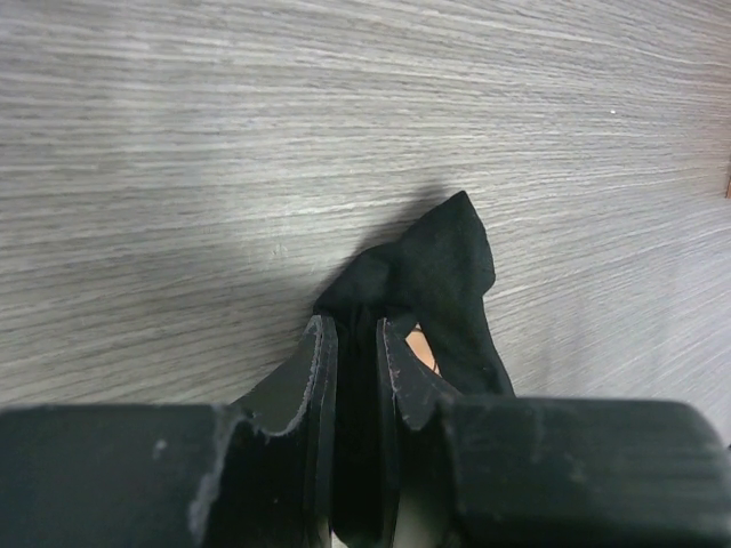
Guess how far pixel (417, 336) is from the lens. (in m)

I'd estimate 0.183 meters.

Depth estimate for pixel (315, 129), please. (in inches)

The camera is 5.7 inches from pixel (315, 129).

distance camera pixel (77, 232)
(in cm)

Looks like 11.4 centimeters.

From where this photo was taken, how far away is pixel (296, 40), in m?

Close to 0.135 meters.

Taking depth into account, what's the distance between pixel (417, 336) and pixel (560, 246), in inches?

My estimate is 4.3 inches.

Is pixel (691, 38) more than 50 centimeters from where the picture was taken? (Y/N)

N

